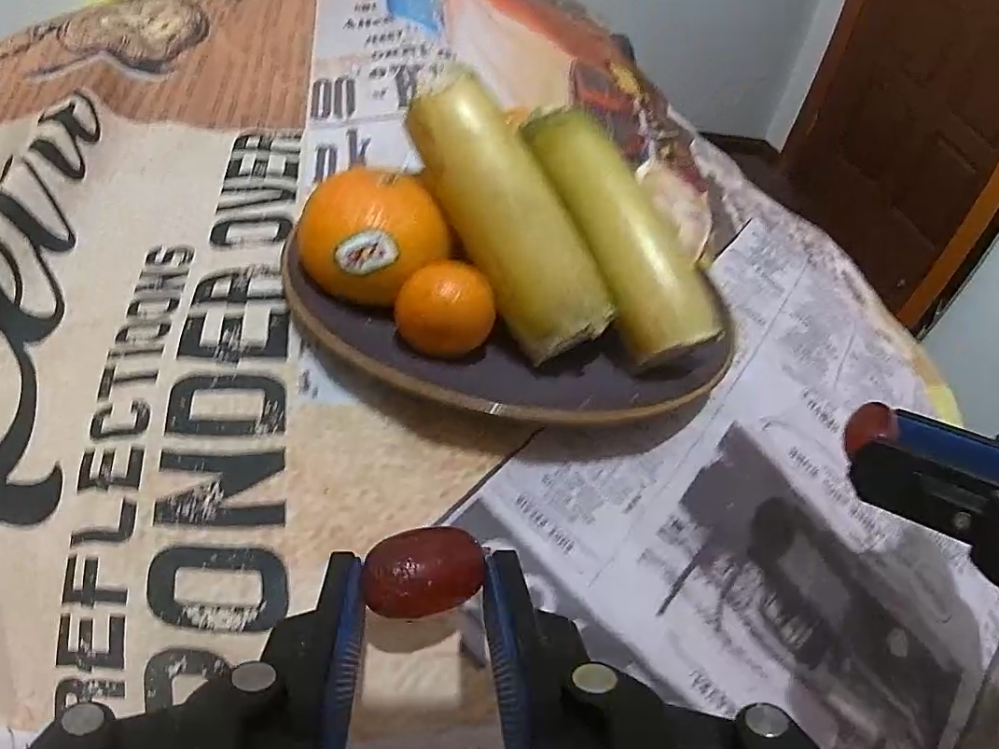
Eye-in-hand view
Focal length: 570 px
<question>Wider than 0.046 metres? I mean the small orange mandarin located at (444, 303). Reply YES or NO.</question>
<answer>NO</answer>
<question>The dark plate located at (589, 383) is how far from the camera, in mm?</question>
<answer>205 millimetres</answer>
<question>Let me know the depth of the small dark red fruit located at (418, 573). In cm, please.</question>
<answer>11.5 centimetres</answer>
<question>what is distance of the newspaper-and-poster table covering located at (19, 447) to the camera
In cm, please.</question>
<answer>16.5 centimetres</answer>
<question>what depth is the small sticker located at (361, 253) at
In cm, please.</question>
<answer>19.3 centimetres</answer>
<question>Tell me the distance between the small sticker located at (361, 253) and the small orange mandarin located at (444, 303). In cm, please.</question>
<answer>3.5 centimetres</answer>
